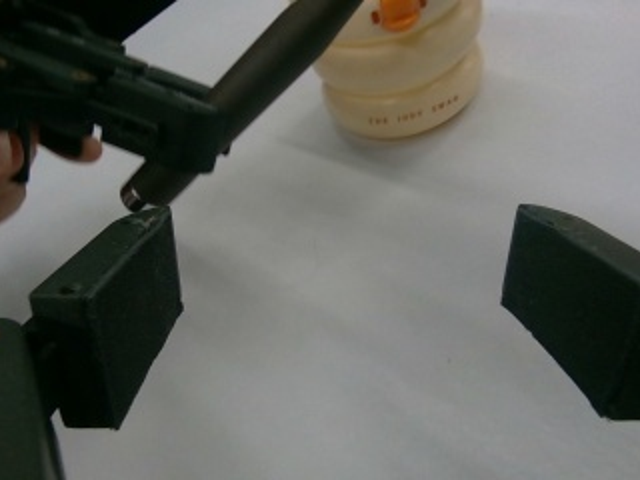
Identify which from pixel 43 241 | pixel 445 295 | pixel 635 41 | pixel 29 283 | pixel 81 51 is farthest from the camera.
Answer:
pixel 43 241

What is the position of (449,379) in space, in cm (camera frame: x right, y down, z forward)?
(5.2, 5.6, 17.7)

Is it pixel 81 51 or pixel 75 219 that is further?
pixel 75 219

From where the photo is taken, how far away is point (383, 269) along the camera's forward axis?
0.219m

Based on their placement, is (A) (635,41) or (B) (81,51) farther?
(A) (635,41)

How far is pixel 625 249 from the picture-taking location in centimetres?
7.8

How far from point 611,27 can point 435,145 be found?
0.474 ft

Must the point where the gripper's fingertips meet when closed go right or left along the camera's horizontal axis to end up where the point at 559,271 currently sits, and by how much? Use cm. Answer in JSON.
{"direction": "right", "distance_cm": 4.0}

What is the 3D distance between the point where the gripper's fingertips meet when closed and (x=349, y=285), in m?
0.108

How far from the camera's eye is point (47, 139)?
217 millimetres

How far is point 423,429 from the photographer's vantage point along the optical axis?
6.59 inches

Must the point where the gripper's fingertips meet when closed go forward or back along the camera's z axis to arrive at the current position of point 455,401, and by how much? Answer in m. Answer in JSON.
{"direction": "forward", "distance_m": 0.058}

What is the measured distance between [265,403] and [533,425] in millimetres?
107

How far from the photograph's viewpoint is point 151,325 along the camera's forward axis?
3.33 inches

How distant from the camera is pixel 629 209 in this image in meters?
0.200

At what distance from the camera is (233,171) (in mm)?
305

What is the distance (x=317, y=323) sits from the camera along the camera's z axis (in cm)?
21.1

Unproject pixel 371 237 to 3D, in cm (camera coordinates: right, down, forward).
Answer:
(2.7, -0.2, 23.3)

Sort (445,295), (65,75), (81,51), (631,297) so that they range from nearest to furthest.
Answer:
1. (631,297)
2. (65,75)
3. (81,51)
4. (445,295)

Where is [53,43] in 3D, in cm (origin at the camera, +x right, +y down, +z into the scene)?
(-10.5, -7.8, 16.8)

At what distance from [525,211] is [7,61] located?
0.157 meters

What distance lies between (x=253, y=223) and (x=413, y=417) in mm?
147

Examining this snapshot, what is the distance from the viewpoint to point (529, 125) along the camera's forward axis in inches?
9.86

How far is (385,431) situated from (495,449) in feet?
0.131

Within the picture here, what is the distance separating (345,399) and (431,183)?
12.7 cm

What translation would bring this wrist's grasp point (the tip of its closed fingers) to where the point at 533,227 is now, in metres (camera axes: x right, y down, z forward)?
(0.039, -0.009, -0.020)

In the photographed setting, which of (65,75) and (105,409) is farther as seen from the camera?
(65,75)
